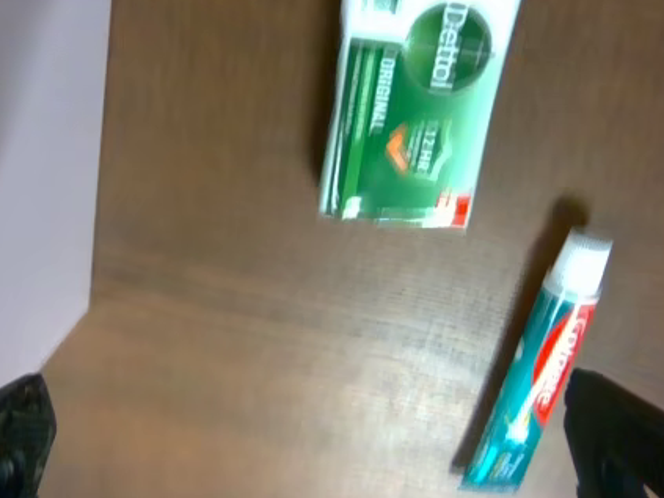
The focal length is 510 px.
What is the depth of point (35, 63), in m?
0.142
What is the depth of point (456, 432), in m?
0.253
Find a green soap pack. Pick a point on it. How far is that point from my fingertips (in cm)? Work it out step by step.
Where the fingertips would meet: pixel (295, 403), depth ≈ 9.5 cm
Green soap pack: pixel (432, 0), depth ≈ 16.0 cm
Forward = object depth - fingertip depth = 16.0 - 9.5 = 6.5 cm
Right of the fingertips ≈ 4.3 cm
Down from the fingertips ≈ -10.3 cm
Straight-line distance = √(forward² + right² + down²) = √(6.5² + 4.3² + (-10.3)²) = 12.9 cm
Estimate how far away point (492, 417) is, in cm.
23.9
